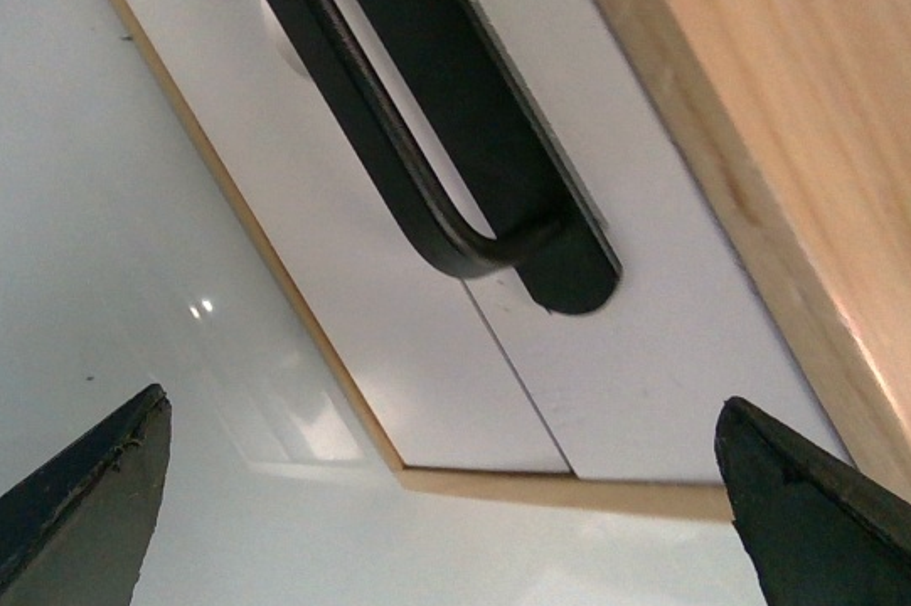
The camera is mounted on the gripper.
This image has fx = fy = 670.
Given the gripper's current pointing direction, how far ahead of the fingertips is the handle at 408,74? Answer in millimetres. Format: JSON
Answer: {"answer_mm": 74}
